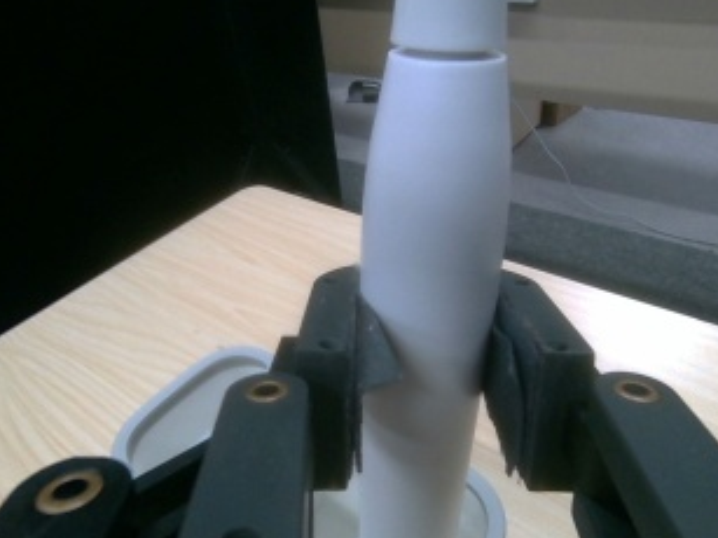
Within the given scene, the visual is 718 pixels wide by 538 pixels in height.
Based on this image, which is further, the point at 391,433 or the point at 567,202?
the point at 567,202

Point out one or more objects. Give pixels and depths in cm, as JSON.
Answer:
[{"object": "toothbrush handle", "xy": [436, 263], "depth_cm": 8.1}]

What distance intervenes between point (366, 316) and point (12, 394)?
411 millimetres

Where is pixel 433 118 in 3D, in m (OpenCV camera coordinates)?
(0.011, -0.022, 0.074)

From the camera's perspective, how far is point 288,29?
3.844 feet

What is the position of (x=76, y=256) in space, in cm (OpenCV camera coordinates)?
(-53.4, -2.4, 97.2)

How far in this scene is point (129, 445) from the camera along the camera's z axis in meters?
0.205

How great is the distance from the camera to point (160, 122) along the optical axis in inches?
40.87

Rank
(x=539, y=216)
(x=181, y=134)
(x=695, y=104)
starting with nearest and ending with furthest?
(x=181, y=134)
(x=695, y=104)
(x=539, y=216)

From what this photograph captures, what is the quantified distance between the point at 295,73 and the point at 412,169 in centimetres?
126.5

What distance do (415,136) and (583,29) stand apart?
1.615 meters

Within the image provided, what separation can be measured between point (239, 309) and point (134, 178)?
71.9cm

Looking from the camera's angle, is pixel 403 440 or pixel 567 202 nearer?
pixel 403 440

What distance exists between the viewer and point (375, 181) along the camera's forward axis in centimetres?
8.2

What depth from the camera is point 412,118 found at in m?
0.075

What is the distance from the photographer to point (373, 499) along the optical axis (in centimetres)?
11.7

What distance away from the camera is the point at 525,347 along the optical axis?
7.8 cm

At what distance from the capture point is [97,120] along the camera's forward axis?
92.6 centimetres
